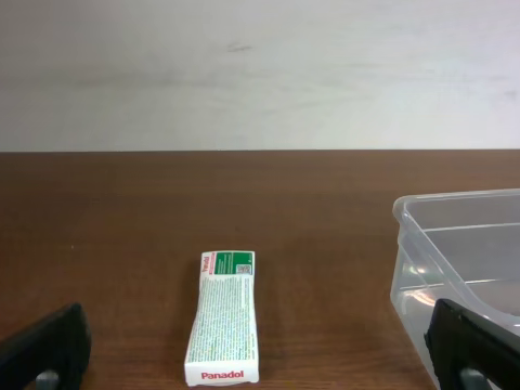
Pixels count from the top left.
Q: What forward advance puts the fingertips level with the green label? Measure in mm. Just the number.
A: 192
Q: What forward advance puts the fingertips level with the container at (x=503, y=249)? Measure in mm. Just the number.
A: 197
Q: Please say if the container is on the left or right of the tool.
A: right
